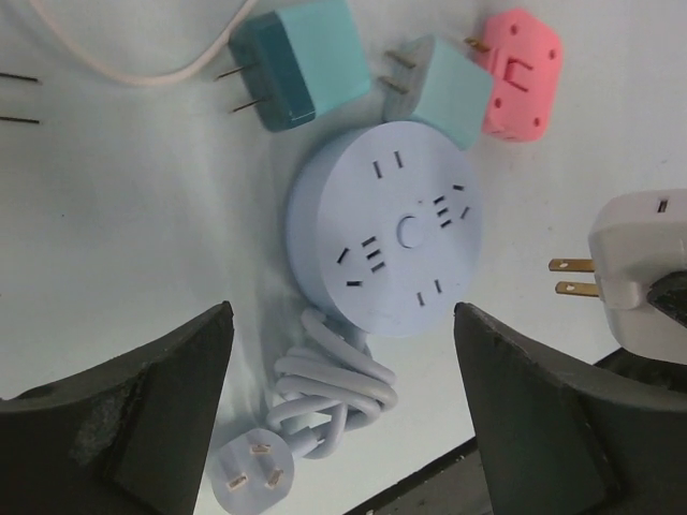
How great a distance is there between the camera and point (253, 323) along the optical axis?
196mm

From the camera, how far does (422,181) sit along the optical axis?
7.73 inches

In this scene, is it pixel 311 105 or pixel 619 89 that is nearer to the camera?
pixel 311 105

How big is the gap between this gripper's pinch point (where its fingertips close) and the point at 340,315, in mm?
35

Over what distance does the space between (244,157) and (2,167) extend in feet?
0.273

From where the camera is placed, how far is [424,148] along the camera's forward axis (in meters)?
0.195

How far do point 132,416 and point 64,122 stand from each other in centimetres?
11.8

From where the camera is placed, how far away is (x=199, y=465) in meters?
0.115

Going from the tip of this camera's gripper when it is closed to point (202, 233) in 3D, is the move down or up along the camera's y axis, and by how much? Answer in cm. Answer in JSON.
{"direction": "up", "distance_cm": 2.9}

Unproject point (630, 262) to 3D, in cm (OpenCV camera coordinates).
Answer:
(8.9, 0.0, 13.0)

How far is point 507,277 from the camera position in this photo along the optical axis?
11.22 inches

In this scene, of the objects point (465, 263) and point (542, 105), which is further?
point (542, 105)

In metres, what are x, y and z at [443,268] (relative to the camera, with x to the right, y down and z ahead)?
(0.048, 0.004, 0.210)

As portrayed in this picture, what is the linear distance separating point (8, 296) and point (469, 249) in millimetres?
198

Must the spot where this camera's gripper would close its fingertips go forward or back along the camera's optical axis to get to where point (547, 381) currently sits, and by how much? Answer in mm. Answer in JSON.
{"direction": "back", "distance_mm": 71}

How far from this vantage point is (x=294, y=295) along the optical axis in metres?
0.205

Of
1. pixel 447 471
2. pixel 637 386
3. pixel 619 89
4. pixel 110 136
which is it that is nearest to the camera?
pixel 637 386

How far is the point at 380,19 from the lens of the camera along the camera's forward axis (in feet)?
0.661

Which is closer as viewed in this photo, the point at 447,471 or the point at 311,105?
the point at 311,105

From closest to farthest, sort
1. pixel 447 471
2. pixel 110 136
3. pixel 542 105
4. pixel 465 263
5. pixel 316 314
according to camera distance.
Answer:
pixel 110 136 → pixel 316 314 → pixel 465 263 → pixel 542 105 → pixel 447 471

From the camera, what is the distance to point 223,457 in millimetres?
183

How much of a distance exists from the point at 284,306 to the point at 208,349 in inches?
3.16

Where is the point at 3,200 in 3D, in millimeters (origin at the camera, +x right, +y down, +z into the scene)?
(-117, -21, 141)

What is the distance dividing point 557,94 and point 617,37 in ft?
0.258

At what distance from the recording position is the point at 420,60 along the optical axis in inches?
7.70

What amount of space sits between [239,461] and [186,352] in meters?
0.102

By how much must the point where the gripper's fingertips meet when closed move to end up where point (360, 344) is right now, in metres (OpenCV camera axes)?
(0.008, 0.021, 0.046)
